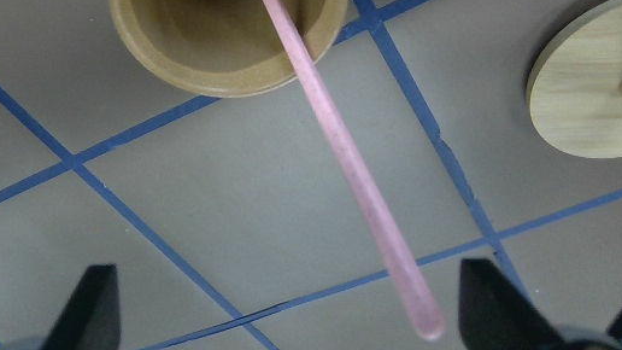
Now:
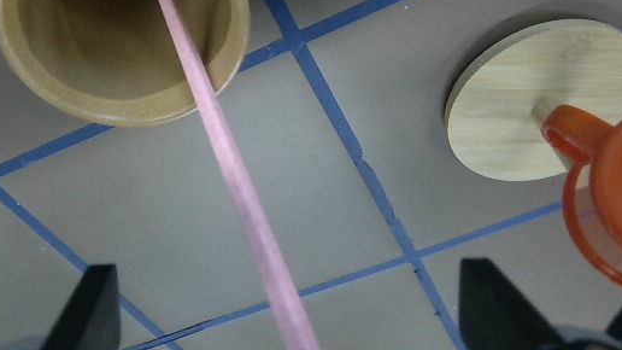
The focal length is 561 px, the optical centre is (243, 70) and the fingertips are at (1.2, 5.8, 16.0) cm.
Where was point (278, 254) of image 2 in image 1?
[385, 209]
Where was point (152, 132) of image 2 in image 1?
[233, 114]
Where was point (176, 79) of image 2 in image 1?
[271, 52]
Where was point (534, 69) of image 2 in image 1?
[621, 41]
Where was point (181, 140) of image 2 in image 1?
[260, 122]
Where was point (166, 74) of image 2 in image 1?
[261, 48]
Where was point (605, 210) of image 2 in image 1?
out of view
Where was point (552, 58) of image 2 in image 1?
out of view
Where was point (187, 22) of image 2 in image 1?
out of view
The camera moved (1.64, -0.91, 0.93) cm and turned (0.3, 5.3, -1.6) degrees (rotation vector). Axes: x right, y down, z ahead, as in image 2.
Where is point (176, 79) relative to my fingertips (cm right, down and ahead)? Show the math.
In image 1: (271, 52)
Lens distortion: small
Corrected for the turn = (271, 52) rotated by (-0.3, -5.3, 1.6) degrees = (220, 55)
Disparity in x = 220 − 176 = 44 px
Pixels from centre = 220 − 243 = -23 px
Depth = (focal length × move right − pixels from centre × move ahead) ÷ disparity = (561 × 1.64 − (-23) × 0.93) ÷ 44 = (920.04 − (-21.39)) ÷ 44 = 941.43 ÷ 44 = 21.4 cm
Right of the camera = (x − centre x) × depth ÷ focal length = (176 − 243) × 21.4 ÷ 561 = -2.6 cm
Down from the camera = (y − centre y) × depth ÷ focal length = (79 − 70) × 21.4 ÷ 561 = 0.3 cm
From the fingertips = (right, down, depth) − fingertips = (-2.6, 0.3, 21.4) − (1.2, 5.8, 16.0) = (-3.8, -5.5, 5.4) cm
Is that point where the fingertips would close? no
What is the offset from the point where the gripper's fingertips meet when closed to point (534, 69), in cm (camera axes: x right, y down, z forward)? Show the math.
In image 1: (621, 41)
Lens distortion: small, but there's too little parallax to triangulate reliably
Depth by eye ≈ 34.0 cm
Right of the camera = (x − centre x) × depth ÷ focal length = (534 − 243) × 34.0 ÷ 561 = 17.6 cm
Down from the camera = (y − centre y) × depth ÷ focal length = (69 − 70) × 34.0 ÷ 561 = -0.1 cm
From the fingertips = (right, down, depth) − fingertips = (17.6, -0.1, 34.0) − (1.2, 5.8, 16.0) = (16.4, -5.9, 18.0) cm
Is that point where the fingertips would close? no
